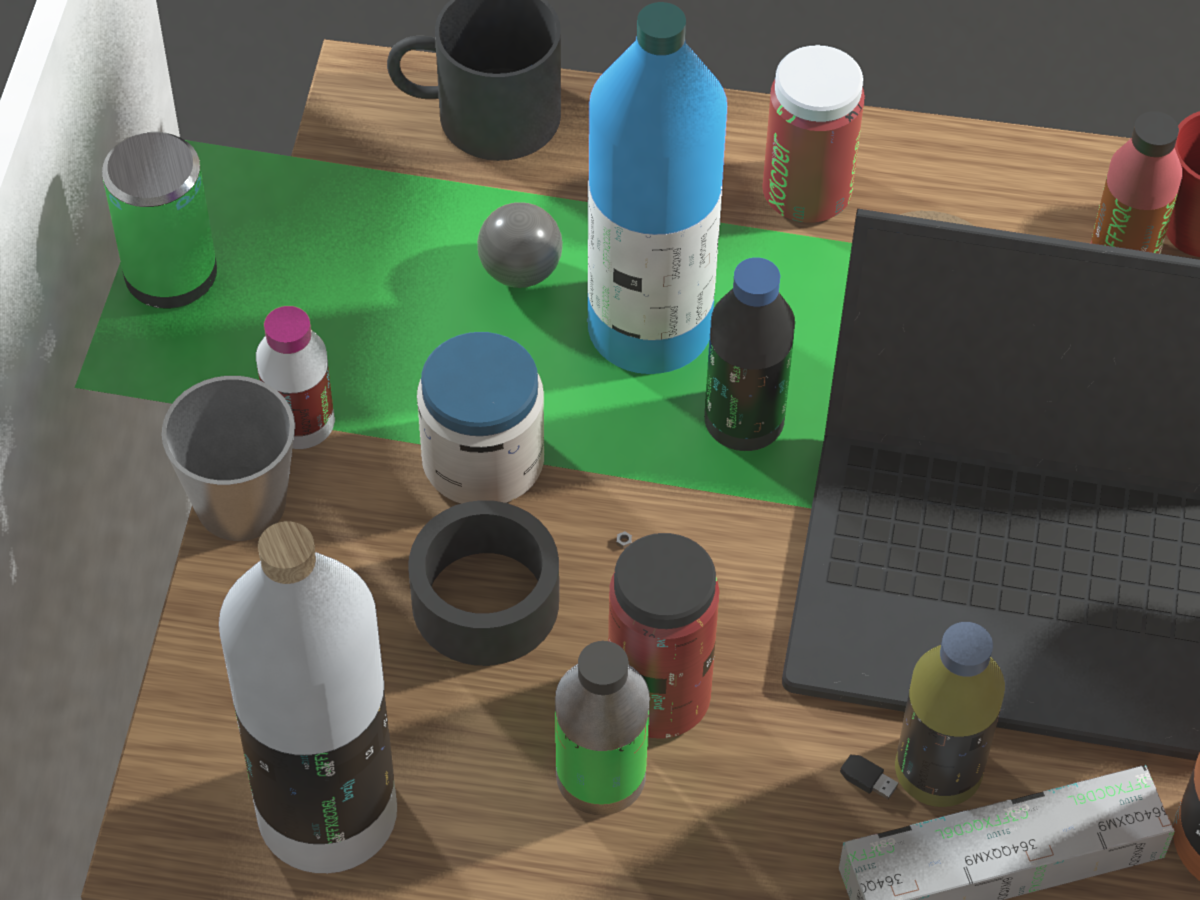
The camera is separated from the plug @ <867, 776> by 1.78 metres.
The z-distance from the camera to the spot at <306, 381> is 1.87 metres.
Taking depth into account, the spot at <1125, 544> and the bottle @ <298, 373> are 0.56 metres apart.
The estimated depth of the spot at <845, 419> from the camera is 1.91 metres.
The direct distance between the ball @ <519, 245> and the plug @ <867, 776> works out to 0.45 metres.
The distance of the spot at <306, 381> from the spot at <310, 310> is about 0.14 metres.
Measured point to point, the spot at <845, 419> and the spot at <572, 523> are 0.20 metres apart.
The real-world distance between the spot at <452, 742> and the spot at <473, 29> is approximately 0.57 metres.
